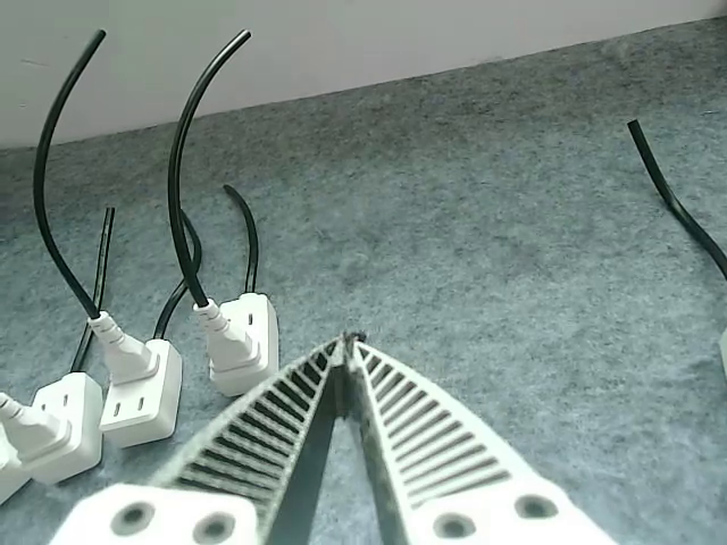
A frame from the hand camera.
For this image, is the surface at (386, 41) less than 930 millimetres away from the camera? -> Yep
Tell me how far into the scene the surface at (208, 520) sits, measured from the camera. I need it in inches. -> 2.9 inches
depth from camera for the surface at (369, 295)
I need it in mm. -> 280 millimetres
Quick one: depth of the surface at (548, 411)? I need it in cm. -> 21.6 centimetres
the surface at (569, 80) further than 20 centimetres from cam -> Yep
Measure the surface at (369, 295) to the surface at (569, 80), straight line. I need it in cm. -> 23.1 centimetres
